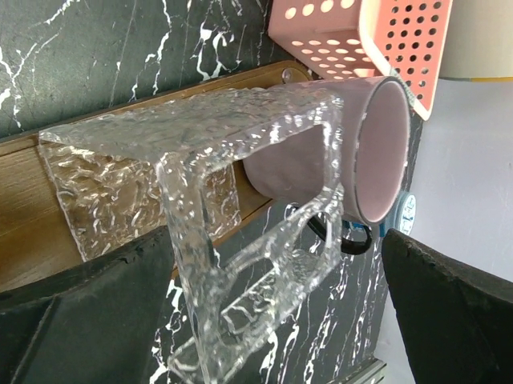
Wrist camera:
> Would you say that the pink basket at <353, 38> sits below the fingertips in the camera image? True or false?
False
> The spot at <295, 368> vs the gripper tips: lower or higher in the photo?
Lower
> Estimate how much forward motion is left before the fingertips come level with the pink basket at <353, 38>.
5.8 in
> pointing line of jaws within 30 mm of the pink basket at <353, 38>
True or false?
False
